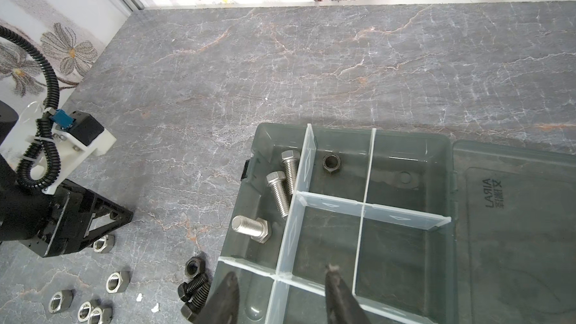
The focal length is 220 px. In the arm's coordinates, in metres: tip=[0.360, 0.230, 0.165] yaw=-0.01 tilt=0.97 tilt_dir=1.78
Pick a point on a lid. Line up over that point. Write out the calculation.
Lid: at (517, 204)
Spot straight below the gripper: (321, 283)
Offset right in the picture ≈ 0.184 m
Offset up in the picture ≈ 0.062 m
Picture right, in the arm's axes = (cos(yaw), sin(yaw)) = (cos(-0.01), sin(-0.01)) = (1.000, -0.010)
Picture up, in the arm's axes = (-sin(yaw), cos(yaw)) = (0.010, 1.000)
Move = offset right × picture right + offset up × picture up = 0.184 × (1.000, -0.010) + 0.062 × (0.010, 1.000) = (0.185, 0.060) m
Target = tip + move = (0.360, 0.230) + (0.185, 0.060) = (0.545, 0.290) m
Length of the move = √(0.185² + 0.060²) = 0.194 m
Lined up already (within 0.02 m)? 0.194 ≥ 0.02, so no
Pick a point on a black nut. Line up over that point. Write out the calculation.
Black nut: at (331, 163)
Spot straight below the gripper: (321, 283)
Offset right in the picture ≈ 0.023 m
Offset up in the picture ≈ 0.120 m
Picture right, in the arm's axes = (cos(yaw), sin(yaw)) = (cos(-0.01), sin(-0.01)) = (1.000, -0.010)
Picture up, in the arm's axes = (-sin(yaw), cos(yaw)) = (0.010, 1.000)
Move = offset right × picture right + offset up × picture up = 0.023 × (1.000, -0.010) + 0.120 × (0.010, 1.000) = (0.024, 0.120) m
Target = tip + move = (0.360, 0.230) + (0.024, 0.120) = (0.384, 0.350) m
Length of the move = √(0.024² + 0.120²) = 0.122 m
Lined up already (within 0.02 m)? 0.122 ≥ 0.02, so no
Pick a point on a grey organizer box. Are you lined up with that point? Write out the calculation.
Grey organizer box: at (408, 262)
Spot straight below the gripper: (321, 283)
Offset right in the picture ≈ 0.084 m
Offset up in the picture ≈ 0.018 m
Picture right, in the arm's axes = (cos(yaw), sin(yaw)) = (cos(-0.01), sin(-0.01)) = (1.000, -0.010)
Picture up, in the arm's axes = (-sin(yaw), cos(yaw)) = (0.010, 1.000)
Move = offset right × picture right + offset up × picture up = 0.084 × (1.000, -0.010) + 0.018 × (0.010, 1.000) = (0.084, 0.017) m
Target = tip + move = (0.360, 0.230) + (0.084, 0.017) = (0.444, 0.247) m
Length of the move = √(0.084² + 0.017²) = 0.086 m
Lined up (within 0.02 m)? 0.086 ≥ 0.02, so no
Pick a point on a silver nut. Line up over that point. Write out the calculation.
Silver nut: at (100, 318)
Spot straight below the gripper: (321, 283)
Offset right in the picture ≈ -0.280 m
Offset up in the picture ≈ -0.041 m
Picture right, in the arm's axes = (cos(yaw), sin(yaw)) = (cos(-0.01), sin(-0.01)) = (1.000, -0.010)
Picture up, in the arm's axes = (-sin(yaw), cos(yaw)) = (0.010, 1.000)
Move = offset right × picture right + offset up × picture up = -0.280 × (1.000, -0.010) + (-0.041) × (0.010, 1.000) = (-0.280, -0.038) m
Target = tip + move = (0.360, 0.230) + (-0.280, -0.038) = (0.080, 0.192) m
Length of the move = √((-0.280)² + (-0.038)²) = 0.283 m
Lined up already (within 0.02 m)? 0.283 ≥ 0.02, so no
